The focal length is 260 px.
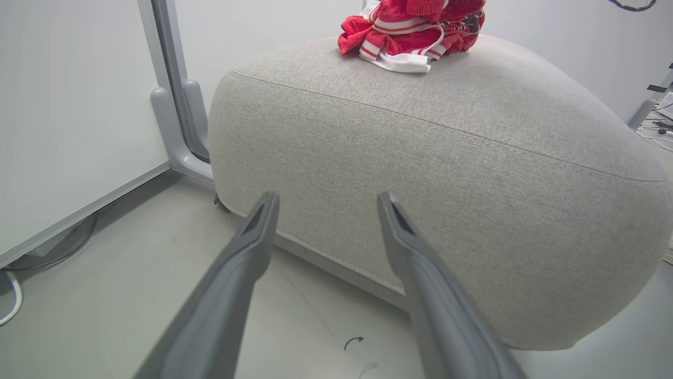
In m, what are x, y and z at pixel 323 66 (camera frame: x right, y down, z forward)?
(-0.016, -0.144, 0.316)

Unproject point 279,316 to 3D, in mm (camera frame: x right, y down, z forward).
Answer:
(-93, 218, 415)

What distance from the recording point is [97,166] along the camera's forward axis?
1.486ft

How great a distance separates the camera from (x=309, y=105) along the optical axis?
0.948 ft

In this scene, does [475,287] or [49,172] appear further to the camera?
[49,172]

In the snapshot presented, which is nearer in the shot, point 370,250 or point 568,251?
point 568,251

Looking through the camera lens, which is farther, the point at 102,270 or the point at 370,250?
the point at 102,270

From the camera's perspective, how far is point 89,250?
1.544 feet

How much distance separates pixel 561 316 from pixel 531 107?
0.697ft

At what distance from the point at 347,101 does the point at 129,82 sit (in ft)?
1.462

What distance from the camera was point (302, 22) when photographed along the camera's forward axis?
2.925 ft

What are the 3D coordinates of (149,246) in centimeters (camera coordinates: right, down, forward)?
(-37.0, 12.6, 49.6)

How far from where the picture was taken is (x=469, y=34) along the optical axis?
33.6 cm

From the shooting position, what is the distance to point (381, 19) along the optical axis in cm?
29.5

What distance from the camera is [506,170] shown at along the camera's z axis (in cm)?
22.4

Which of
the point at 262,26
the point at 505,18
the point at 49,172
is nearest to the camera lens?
the point at 49,172

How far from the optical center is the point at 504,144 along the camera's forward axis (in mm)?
227

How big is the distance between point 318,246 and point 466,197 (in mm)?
208

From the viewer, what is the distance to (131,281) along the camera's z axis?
0.433 m

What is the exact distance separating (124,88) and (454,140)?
559mm

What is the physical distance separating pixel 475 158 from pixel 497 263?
4.24 inches

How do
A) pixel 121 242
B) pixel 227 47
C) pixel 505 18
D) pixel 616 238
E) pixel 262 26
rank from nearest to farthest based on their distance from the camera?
pixel 616 238 → pixel 121 242 → pixel 227 47 → pixel 262 26 → pixel 505 18

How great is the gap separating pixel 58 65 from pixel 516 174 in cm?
61.3
